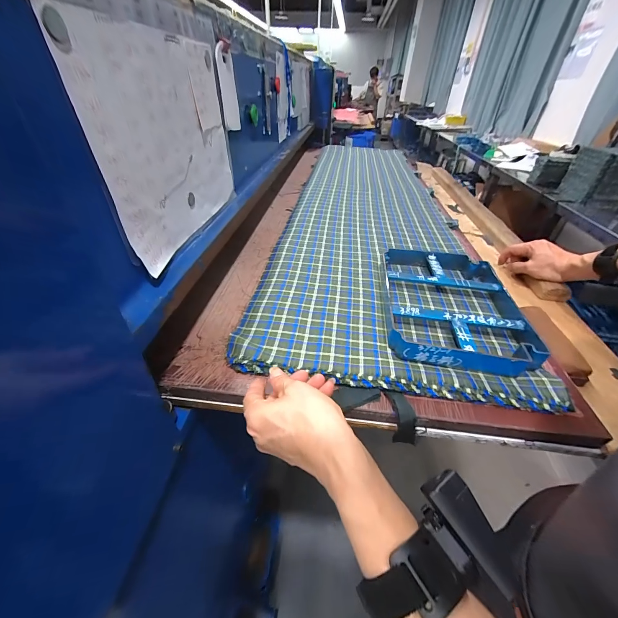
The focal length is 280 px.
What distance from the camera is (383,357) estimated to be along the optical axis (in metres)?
0.375

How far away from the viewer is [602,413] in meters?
0.379

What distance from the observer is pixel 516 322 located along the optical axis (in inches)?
16.13

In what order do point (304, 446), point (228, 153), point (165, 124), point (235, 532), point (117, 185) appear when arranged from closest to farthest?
point (304, 446)
point (117, 185)
point (165, 124)
point (228, 153)
point (235, 532)

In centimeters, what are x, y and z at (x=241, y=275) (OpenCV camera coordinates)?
(-12.9, -6.4, 53.7)

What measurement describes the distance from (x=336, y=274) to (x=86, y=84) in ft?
1.302

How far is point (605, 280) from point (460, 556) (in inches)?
20.80

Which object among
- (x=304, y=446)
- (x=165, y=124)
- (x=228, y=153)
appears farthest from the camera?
(x=228, y=153)

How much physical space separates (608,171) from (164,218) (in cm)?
209.2

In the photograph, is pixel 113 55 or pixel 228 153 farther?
pixel 228 153

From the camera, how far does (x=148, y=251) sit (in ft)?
1.008

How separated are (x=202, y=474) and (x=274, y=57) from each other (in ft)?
4.392

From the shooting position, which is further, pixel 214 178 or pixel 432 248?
pixel 432 248

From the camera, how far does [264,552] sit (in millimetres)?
936

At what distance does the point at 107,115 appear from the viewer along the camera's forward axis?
0.787ft

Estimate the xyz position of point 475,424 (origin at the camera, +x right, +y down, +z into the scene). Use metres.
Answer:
(0.193, 0.134, 0.327)

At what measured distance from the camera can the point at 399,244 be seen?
64.1 centimetres

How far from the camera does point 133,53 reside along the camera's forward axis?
0.855ft

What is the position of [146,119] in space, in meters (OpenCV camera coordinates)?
(-0.168, -0.197, 0.293)

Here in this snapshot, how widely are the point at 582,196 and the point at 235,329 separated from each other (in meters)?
2.023

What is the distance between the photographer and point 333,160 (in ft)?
4.262

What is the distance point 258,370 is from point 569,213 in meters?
2.001
